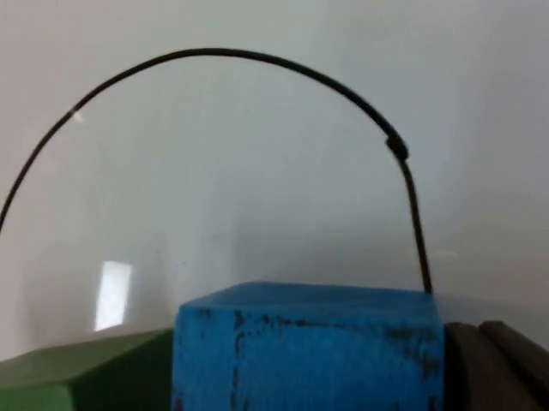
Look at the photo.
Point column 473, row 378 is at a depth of 9 cm.
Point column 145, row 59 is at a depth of 17 cm.
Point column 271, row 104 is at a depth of 16 cm.
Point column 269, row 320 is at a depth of 10 cm.
